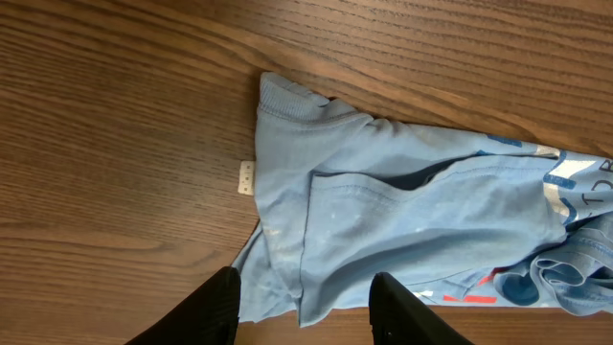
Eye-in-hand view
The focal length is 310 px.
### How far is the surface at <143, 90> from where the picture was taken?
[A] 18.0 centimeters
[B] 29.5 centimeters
A

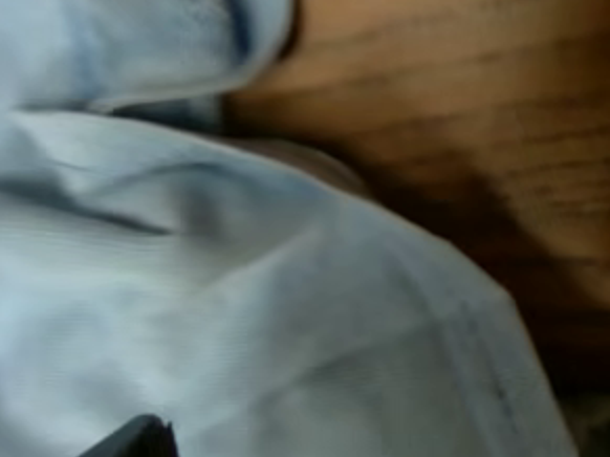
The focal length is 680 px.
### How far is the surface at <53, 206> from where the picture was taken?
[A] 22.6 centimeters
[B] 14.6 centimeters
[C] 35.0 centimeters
B

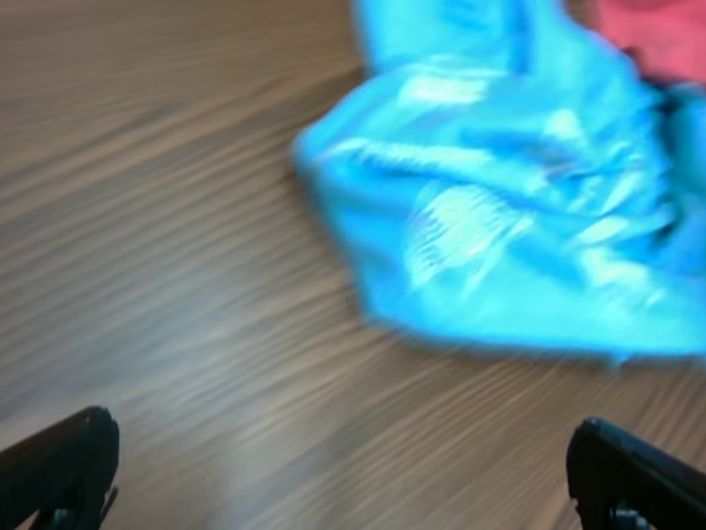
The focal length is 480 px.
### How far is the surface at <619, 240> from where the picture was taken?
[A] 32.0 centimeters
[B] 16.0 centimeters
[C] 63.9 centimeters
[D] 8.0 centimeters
A

